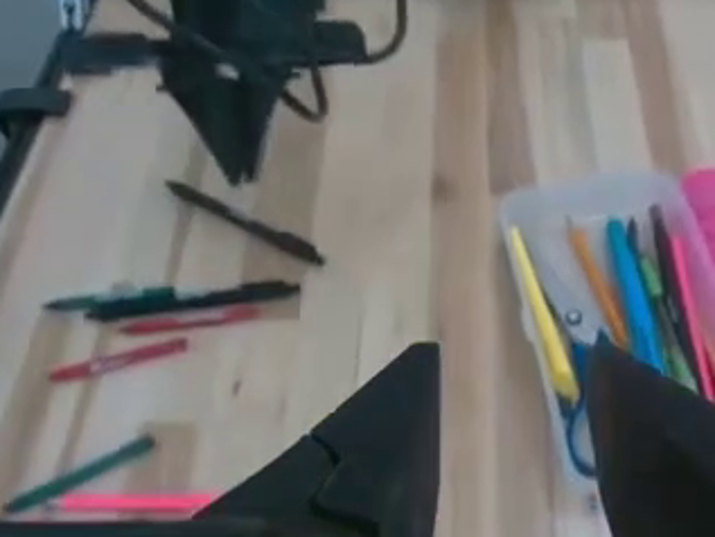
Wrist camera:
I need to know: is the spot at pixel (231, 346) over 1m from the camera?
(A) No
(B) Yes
(A)
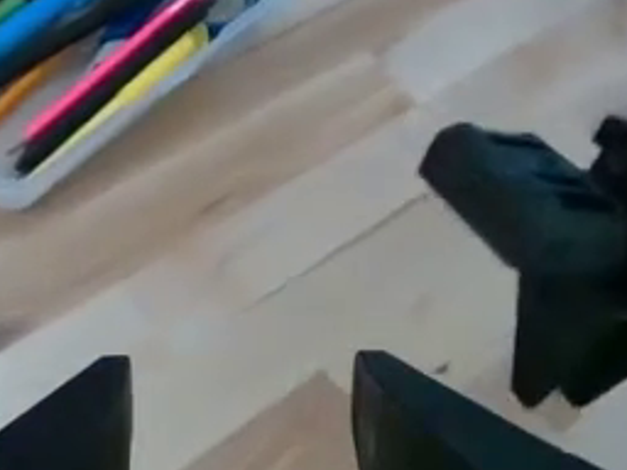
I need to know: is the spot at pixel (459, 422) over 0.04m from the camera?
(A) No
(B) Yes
(B)
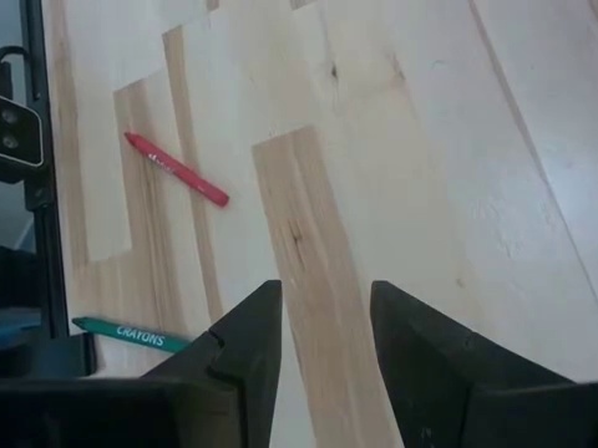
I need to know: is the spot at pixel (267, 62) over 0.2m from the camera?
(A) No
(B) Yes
(B)
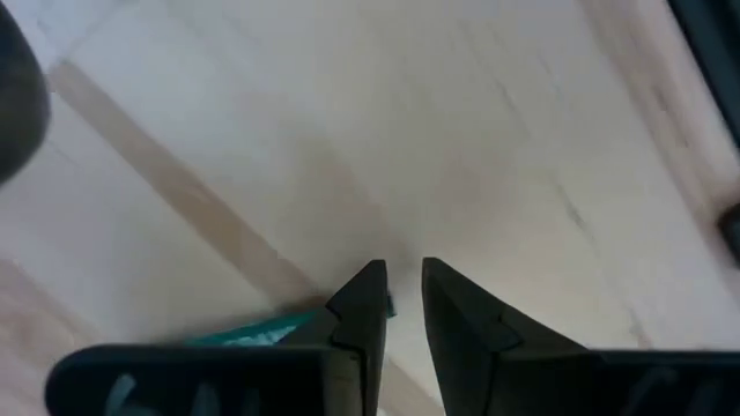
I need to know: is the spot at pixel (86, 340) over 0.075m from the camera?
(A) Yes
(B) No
(A)
